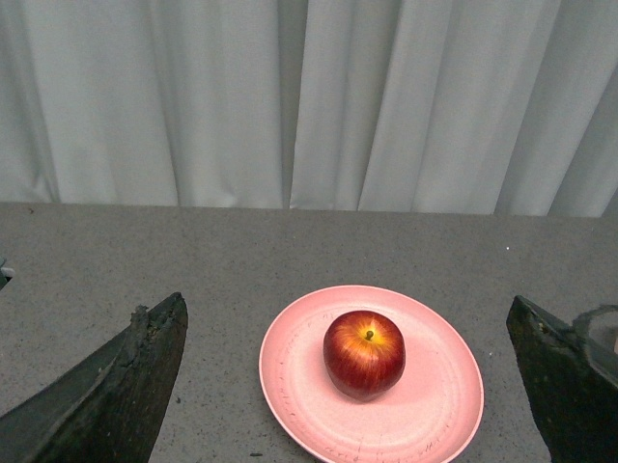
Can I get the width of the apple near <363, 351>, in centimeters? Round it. 8 centimeters
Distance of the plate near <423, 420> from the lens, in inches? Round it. 14 inches
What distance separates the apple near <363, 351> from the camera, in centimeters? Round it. 35 centimeters
